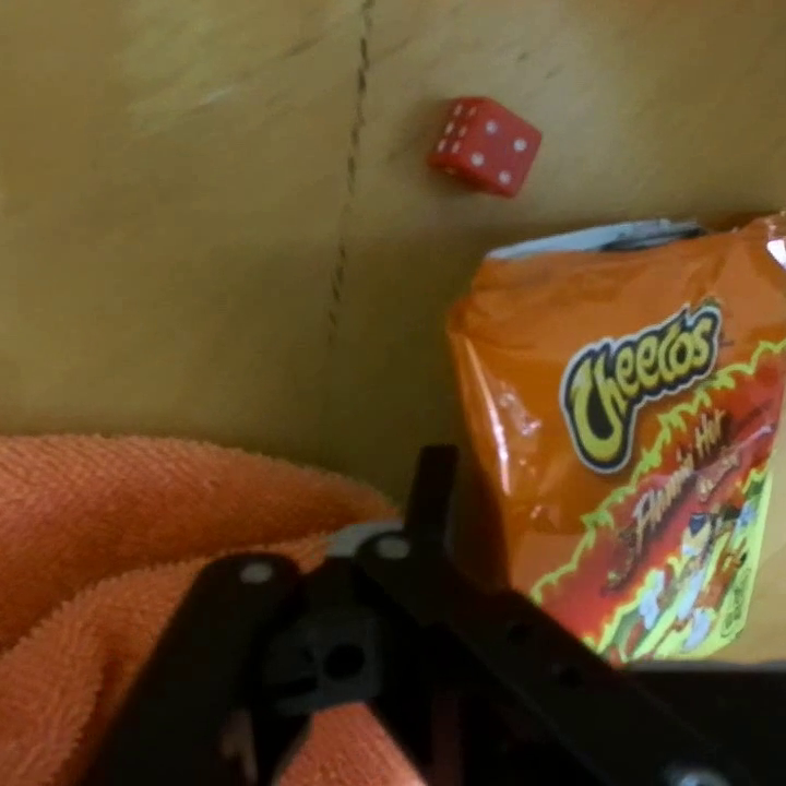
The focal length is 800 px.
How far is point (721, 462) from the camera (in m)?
0.196
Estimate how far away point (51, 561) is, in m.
0.145
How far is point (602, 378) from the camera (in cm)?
17.1
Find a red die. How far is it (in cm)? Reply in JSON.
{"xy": [486, 147], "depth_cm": 15.8}
